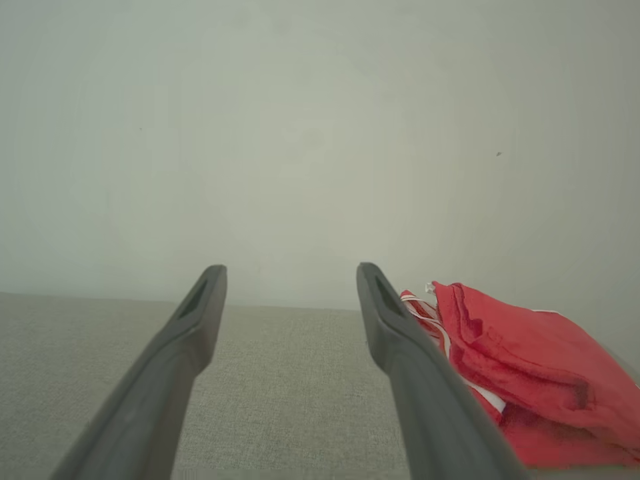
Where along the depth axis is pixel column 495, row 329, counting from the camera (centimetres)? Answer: around 25.9 centimetres
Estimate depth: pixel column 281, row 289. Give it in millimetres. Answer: around 609 millimetres
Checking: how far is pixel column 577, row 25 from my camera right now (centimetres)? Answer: around 48.4 centimetres
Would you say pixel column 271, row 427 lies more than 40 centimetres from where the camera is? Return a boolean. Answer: false
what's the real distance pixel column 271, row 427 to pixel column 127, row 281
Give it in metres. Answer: around 0.509 metres
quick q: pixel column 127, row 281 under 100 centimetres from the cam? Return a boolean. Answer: true
